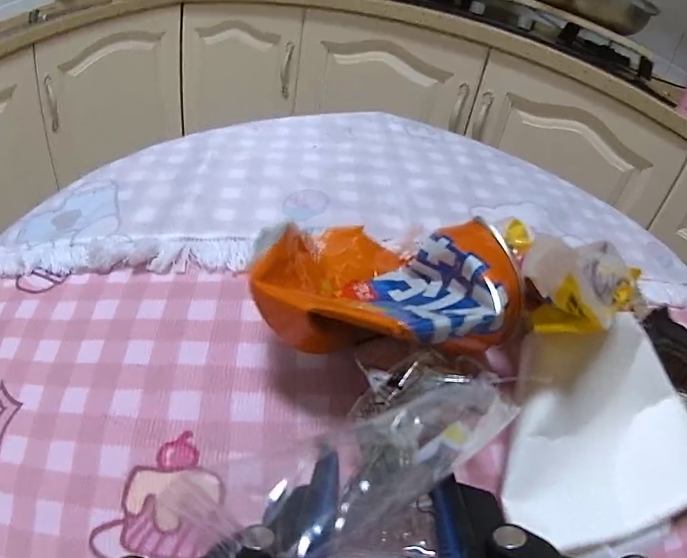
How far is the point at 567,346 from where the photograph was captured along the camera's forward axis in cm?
12.8

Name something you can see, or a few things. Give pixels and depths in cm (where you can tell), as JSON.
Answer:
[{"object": "white napkin", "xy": [603, 440], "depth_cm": 12.2}, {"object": "pink checked table", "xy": [30, 371], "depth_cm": 14.4}, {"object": "clear plastic wrapper", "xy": [411, 440]}, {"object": "orange snack bag", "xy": [375, 302]}]

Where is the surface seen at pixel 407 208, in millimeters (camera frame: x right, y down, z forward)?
(38, -44, 257)

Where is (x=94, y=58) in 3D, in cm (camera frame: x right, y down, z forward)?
(-58.9, -54.7, 78.4)

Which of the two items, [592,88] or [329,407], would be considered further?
[592,88]

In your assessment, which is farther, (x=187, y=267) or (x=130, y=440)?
(x=187, y=267)

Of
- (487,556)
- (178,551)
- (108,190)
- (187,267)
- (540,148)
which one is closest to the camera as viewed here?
(487,556)

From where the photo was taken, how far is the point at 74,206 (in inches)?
9.19

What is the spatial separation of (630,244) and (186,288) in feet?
1.005

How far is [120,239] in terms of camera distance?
8.16 inches

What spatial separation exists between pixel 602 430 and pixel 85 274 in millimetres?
241

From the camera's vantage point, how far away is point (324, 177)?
10.77 inches

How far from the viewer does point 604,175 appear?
26.33 inches

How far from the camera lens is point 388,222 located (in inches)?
9.50

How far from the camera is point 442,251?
142mm

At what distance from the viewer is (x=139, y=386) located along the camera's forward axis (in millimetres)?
147

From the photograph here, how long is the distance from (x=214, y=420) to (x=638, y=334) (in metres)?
0.160

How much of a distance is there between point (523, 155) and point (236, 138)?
616 millimetres
